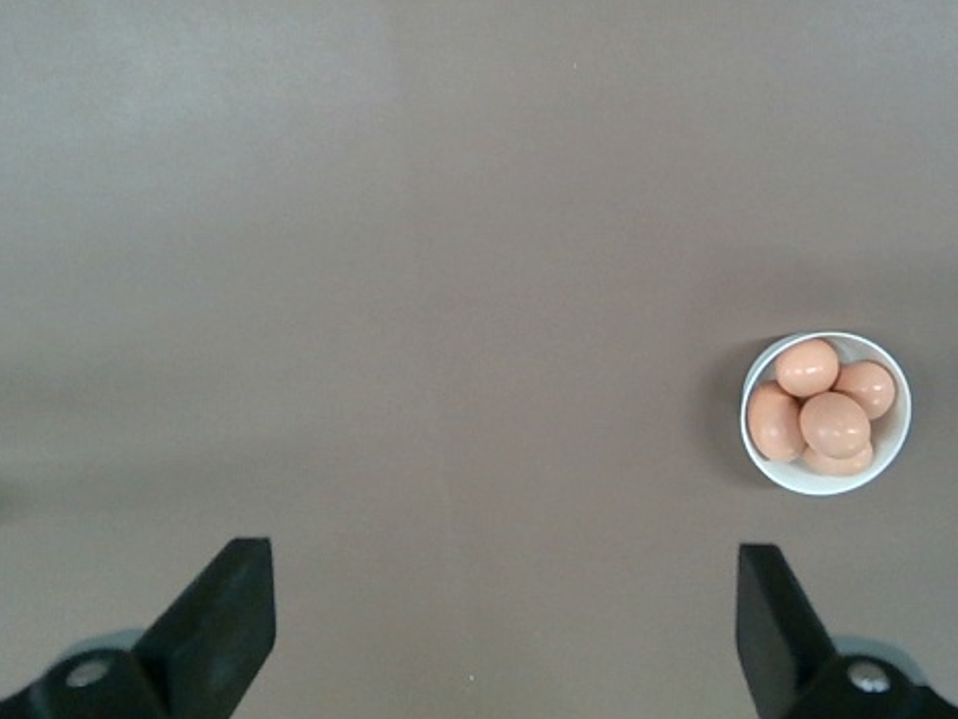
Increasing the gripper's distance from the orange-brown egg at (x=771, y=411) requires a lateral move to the left.
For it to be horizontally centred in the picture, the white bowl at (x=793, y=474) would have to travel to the left.
